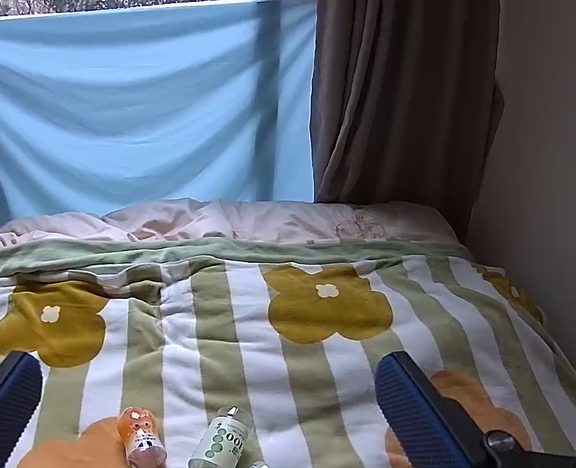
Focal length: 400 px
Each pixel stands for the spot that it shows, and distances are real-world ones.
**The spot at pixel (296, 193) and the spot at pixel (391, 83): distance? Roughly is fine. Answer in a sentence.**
From the spot at pixel (296, 193) to the spot at pixel (391, 83) it is 51 cm.

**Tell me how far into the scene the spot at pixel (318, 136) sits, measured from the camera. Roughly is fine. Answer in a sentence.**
Looking through the camera, the spot at pixel (318, 136) is about 113 cm away.

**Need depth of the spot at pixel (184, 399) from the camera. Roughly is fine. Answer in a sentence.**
The image puts the spot at pixel (184, 399) at a depth of 59 cm.

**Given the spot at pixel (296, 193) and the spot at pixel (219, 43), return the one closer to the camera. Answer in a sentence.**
Of the spot at pixel (296, 193) and the spot at pixel (219, 43), the shallower in depth is the spot at pixel (219, 43).

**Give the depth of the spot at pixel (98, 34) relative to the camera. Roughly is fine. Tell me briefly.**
The depth of the spot at pixel (98, 34) is 93 cm.

